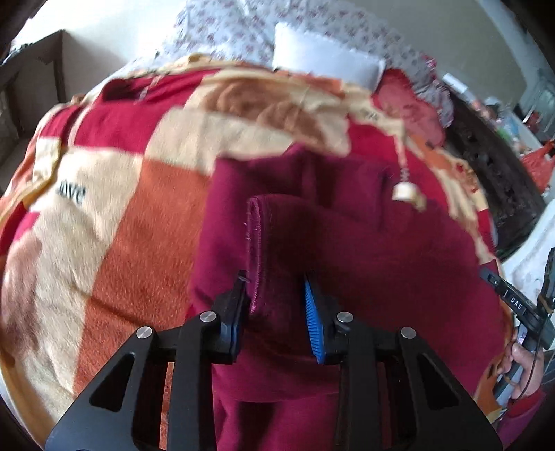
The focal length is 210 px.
[request] From the point at (219, 64), how far is the point at (246, 398) in millimetres? Number only.
[reply] 475
[request] How far do you reckon the point at (430, 132) is from the white pillow at (322, 58) in millimetres? Number only.
[reply] 499
[request] camera to the point at (310, 377) distance pls
In millimetres, please. Number only.
[reply] 108
